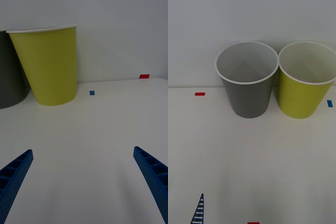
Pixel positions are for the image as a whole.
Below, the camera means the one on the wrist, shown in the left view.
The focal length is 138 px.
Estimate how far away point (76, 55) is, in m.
0.550
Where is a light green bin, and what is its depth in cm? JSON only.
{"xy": [49, 65], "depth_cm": 38.8}
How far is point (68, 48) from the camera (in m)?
0.383
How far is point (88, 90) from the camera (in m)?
0.553
